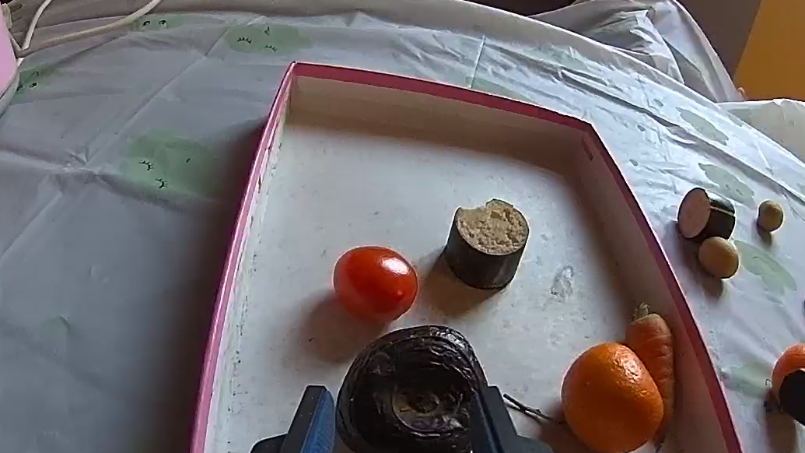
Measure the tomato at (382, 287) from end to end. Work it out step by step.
Real span ≈ 3.0 cm
Endpoints: (336, 264), (412, 302)
Span in pixels = sqrt((412 - 336)^2 + (302 - 264)^2) = 85 px
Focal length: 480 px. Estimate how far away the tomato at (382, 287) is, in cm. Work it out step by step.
Distance = focal length * real span / span in pixels = 480 * 3.0 / 85 = 16.9 cm
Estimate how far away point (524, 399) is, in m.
0.174
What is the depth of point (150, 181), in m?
0.207
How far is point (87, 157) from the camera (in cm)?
21.1
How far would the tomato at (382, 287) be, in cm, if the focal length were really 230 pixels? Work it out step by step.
Distance = focal length * real span / span in pixels = 230 * 3.0 / 85 = 8.1 cm
